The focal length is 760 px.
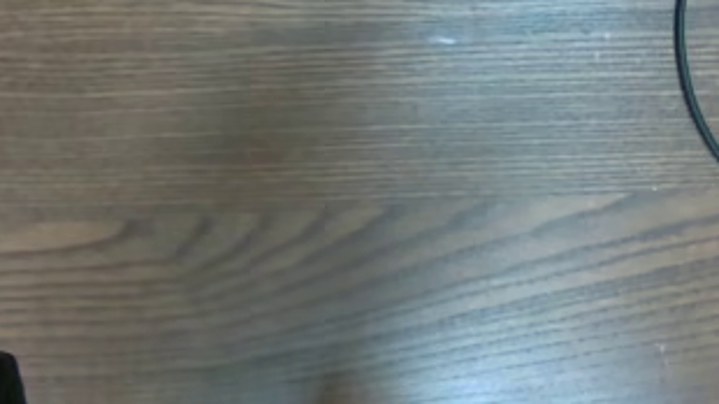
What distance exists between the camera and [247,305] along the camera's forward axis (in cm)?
39.8

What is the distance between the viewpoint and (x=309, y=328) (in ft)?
1.31

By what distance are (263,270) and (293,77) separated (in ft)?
0.33

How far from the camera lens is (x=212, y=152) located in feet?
1.25

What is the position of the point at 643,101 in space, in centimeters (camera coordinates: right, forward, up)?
(14.1, 36.4, 5.0)

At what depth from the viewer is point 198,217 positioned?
390mm

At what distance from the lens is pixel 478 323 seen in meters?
0.39

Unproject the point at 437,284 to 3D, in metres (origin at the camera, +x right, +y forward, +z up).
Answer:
(0.040, 0.390, -0.041)

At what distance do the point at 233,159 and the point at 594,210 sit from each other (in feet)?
0.60

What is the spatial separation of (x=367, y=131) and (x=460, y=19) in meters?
0.07

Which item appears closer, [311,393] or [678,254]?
[678,254]

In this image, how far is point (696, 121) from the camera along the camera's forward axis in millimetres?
363

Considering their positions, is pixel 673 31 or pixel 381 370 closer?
pixel 673 31

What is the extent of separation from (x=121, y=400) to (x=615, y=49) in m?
0.31

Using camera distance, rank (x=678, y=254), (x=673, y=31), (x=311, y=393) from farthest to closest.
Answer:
(x=311, y=393), (x=678, y=254), (x=673, y=31)

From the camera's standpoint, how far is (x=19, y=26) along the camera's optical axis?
374 millimetres

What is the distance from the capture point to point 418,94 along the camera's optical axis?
1.215ft

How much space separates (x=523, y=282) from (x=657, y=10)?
0.497ft

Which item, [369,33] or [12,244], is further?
[12,244]

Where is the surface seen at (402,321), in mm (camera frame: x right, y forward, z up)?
(23, 396, -61)

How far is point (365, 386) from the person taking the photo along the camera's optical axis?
1.326ft

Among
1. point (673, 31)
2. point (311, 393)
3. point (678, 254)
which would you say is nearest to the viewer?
point (673, 31)

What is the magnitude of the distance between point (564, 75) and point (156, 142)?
206 mm
